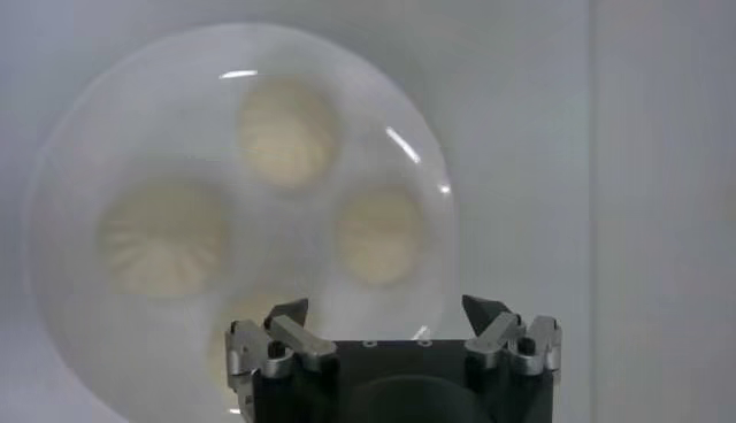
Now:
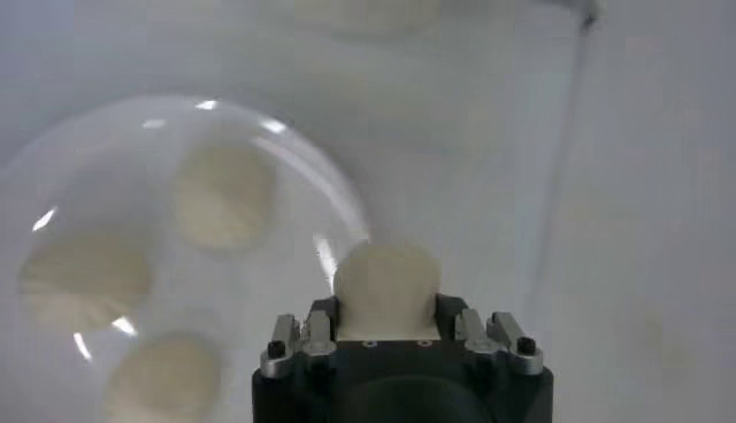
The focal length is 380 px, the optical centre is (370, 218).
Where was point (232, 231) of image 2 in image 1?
[306, 168]
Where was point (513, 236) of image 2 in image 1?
[571, 144]
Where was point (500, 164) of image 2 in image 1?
[547, 73]
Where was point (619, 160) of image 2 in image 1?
[657, 52]
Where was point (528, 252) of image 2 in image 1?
[587, 158]
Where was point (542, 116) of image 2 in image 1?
[575, 20]
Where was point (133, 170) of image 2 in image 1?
[195, 112]
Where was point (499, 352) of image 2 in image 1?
on the gripper
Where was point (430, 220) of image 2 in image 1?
[493, 136]
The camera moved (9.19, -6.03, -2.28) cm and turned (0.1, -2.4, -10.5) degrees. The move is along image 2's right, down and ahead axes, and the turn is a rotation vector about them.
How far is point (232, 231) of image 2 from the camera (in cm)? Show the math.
In image 1: (306, 168)
Lens distortion: small
With the camera's turn undone = (306, 168) rotated by (-0.1, 2.4, 10.5) degrees = (332, 160)
Disparity in x = 332 - 232 = 100 px
Pixels from centre = 332 - 370 = -38 px
Depth = (focal length * move right - pixels from centre * move ahead) / disparity = (380 * 9.19 - (-38) * (-2.28)) / 100 = (3492.2 - 86.64) / 100 = 3405.56 / 100 = 34.1 cm
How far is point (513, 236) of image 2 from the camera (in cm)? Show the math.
In image 1: (571, 144)
Lens distortion: small
With the camera's turn undone = (571, 144) rotated by (-0.1, 2.4, 10.5) degrees = (602, 183)
Disparity in x = 602 - 513 = 89 px
Pixels from centre = 602 - 370 = 232 px
Depth = (focal length * move right - pixels from centre * move ahead) / disparity = (380 * 9.19 - 232 * (-2.28)) / 89 = (3492.2 - (-528.96)) / 89 = 4021.16 / 89 = 45.2 cm
